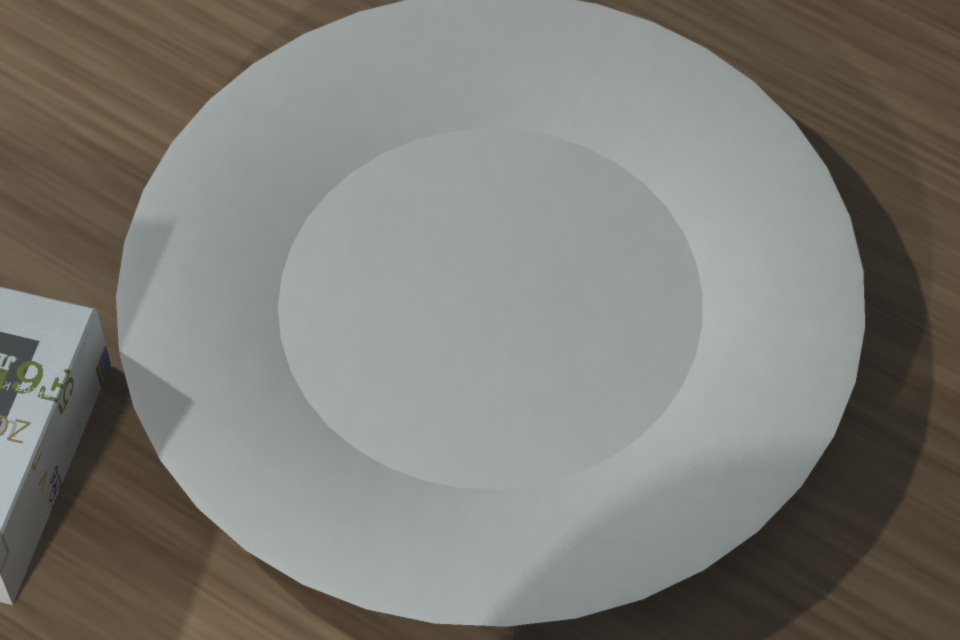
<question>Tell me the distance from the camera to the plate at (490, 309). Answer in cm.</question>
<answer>78.7</answer>
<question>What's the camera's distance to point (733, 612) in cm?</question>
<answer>73.5</answer>
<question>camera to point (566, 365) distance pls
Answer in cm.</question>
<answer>77.6</answer>
